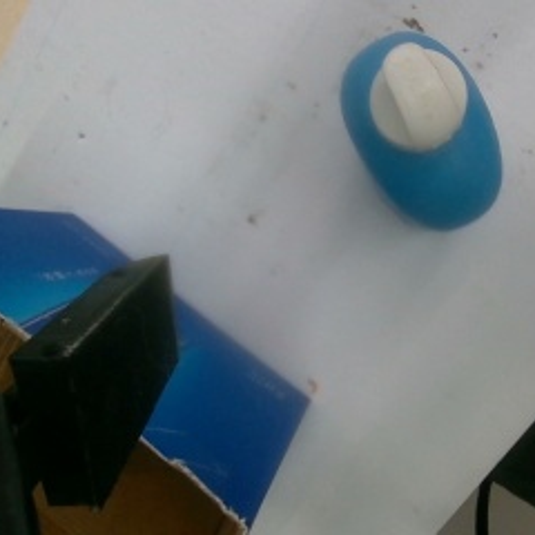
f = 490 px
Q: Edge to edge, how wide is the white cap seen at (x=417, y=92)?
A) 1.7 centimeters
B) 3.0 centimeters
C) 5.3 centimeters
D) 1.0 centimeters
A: B
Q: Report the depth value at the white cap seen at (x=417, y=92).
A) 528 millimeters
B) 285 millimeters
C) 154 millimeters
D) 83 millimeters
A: C
